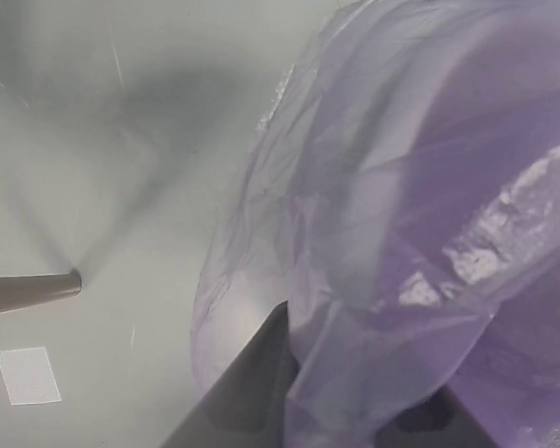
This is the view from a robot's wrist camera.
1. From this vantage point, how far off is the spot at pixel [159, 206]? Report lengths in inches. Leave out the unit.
17.6
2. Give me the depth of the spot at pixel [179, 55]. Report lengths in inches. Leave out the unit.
17.8
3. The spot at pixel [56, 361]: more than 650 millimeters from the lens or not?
no
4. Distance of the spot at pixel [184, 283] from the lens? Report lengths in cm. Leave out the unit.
45.6
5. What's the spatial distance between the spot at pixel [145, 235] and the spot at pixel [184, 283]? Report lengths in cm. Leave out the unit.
8.0
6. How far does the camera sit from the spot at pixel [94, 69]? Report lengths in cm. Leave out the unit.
42.0
